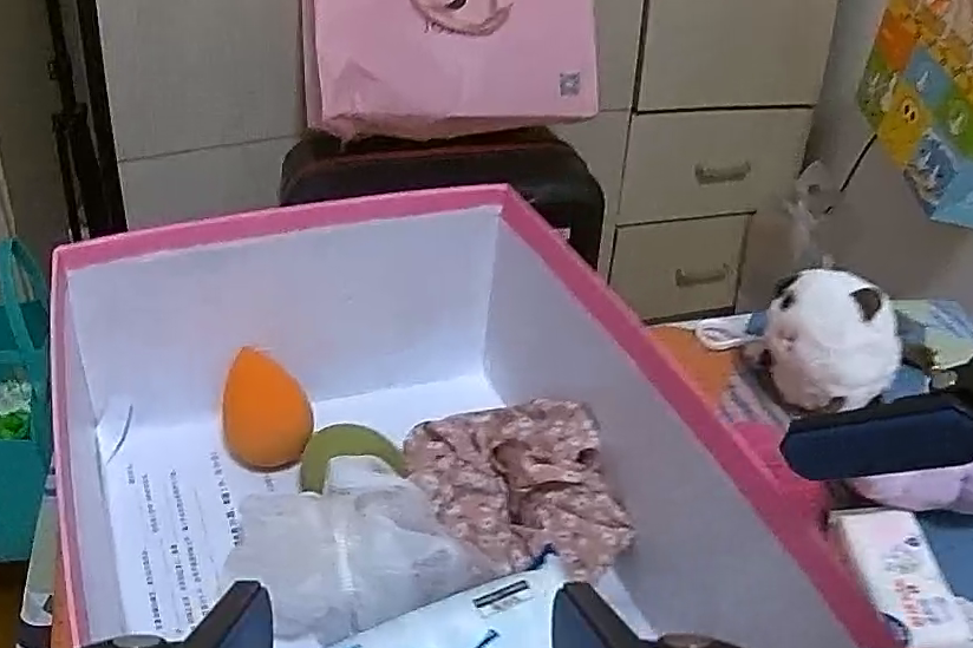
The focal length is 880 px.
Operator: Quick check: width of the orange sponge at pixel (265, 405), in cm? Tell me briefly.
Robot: Close to 3.9 centimeters.
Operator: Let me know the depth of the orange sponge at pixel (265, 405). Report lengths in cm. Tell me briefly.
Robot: The camera is 38.4 centimeters from the orange sponge at pixel (265, 405).
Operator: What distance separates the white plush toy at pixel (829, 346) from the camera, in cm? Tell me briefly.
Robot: I'd say 41.1 centimeters.
